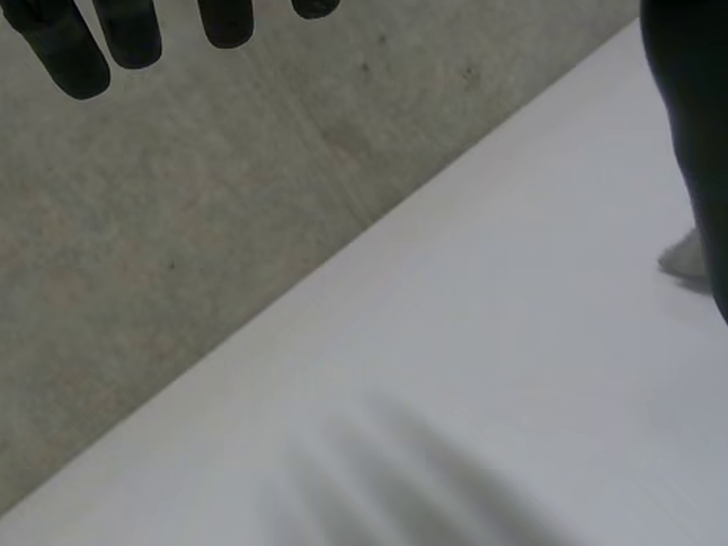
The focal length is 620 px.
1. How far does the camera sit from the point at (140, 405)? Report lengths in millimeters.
The camera is 642 millimeters from the point at (140, 405).
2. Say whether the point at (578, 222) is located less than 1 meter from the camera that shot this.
yes
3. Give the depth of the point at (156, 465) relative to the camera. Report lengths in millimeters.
About 508 millimeters.
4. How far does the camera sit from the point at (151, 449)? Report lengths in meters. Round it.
It's about 0.54 meters away.
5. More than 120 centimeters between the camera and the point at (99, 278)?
no
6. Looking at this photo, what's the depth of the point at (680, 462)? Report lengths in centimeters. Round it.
Around 24 centimeters.
